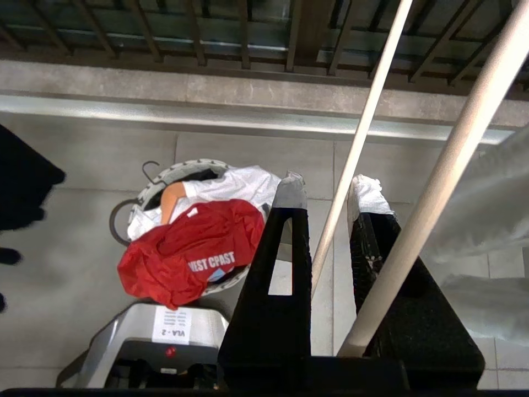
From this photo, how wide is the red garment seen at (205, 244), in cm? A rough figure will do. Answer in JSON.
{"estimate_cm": 18}

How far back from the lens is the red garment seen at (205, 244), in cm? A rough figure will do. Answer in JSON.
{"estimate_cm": 90}

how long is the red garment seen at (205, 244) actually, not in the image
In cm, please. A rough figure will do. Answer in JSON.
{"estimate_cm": 41}

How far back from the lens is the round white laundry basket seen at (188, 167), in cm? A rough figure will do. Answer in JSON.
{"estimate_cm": 98}

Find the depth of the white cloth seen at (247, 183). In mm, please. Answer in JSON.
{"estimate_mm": 956}

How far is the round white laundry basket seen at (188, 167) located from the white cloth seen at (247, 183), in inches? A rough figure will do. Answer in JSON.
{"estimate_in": 7}

